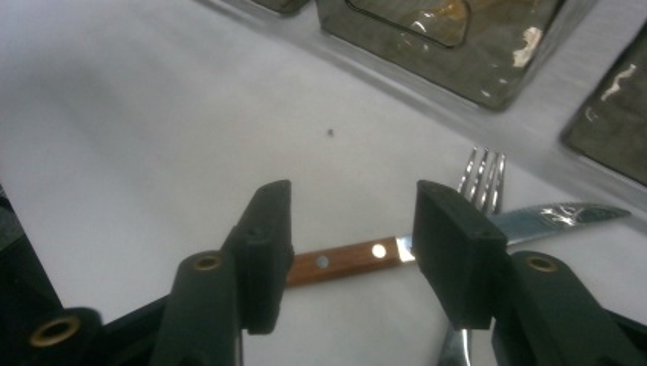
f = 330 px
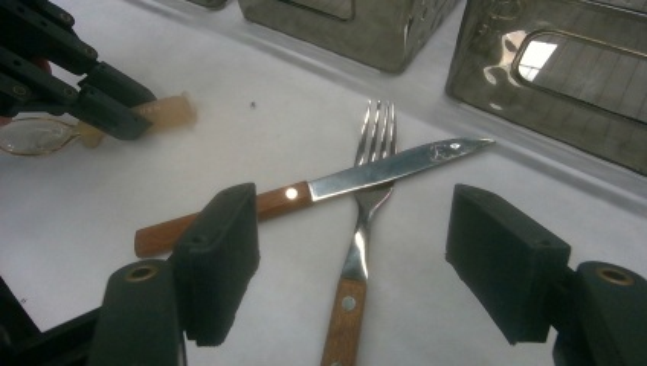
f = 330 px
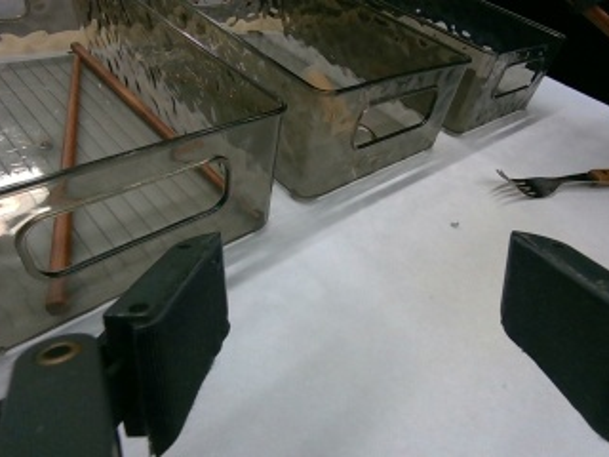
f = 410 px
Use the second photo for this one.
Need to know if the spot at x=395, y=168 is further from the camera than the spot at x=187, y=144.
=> nope
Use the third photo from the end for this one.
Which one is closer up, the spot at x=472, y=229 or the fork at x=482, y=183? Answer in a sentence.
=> That would be the spot at x=472, y=229.
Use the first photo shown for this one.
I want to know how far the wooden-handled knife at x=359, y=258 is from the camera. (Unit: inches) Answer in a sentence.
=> The camera is 6.2 in from the wooden-handled knife at x=359, y=258.
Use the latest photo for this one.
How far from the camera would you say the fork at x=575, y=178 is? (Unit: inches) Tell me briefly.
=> Around 13.1 in.
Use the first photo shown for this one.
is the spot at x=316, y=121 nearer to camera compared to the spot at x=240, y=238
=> nope
